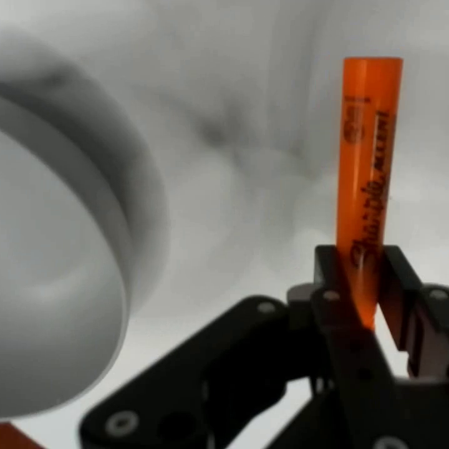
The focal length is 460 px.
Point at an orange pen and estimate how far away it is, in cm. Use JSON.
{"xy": [371, 73], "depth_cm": 13.6}
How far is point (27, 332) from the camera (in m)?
0.26
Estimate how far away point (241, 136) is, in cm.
22.4
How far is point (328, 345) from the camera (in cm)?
9.8
